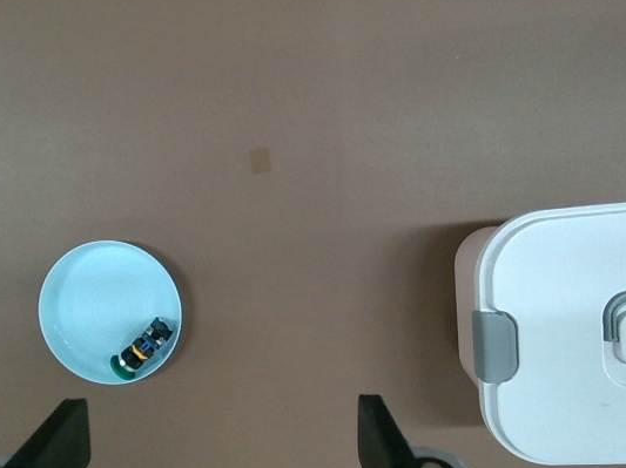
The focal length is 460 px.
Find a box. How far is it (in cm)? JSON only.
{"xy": [556, 334], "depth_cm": 40.2}
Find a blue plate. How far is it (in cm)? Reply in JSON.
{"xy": [98, 298], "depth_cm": 58.7}
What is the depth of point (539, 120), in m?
0.54
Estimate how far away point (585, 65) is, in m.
0.53
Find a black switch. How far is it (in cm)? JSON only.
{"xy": [143, 346], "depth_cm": 55.1}
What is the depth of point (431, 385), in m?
0.57
